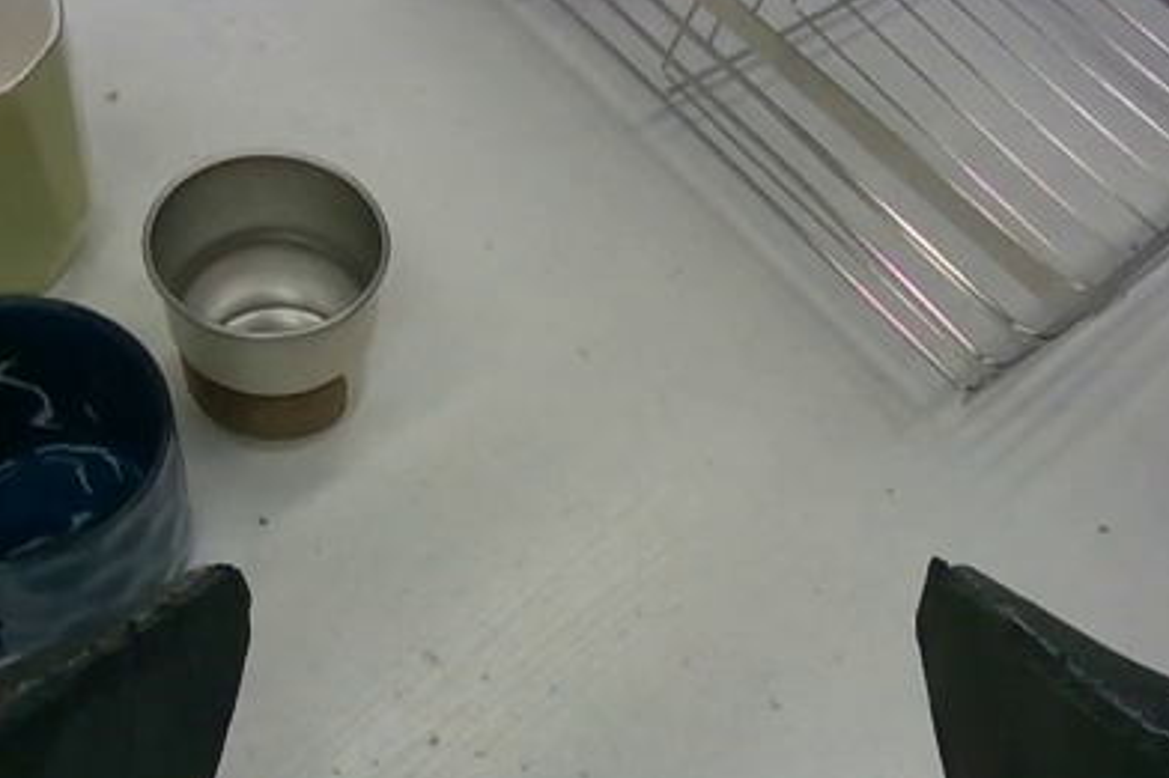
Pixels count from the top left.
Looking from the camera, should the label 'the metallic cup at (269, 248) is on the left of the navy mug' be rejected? Yes
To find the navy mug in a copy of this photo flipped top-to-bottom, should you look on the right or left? Left
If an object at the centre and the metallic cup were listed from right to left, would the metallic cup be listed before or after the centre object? After
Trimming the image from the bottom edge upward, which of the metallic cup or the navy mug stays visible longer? The metallic cup
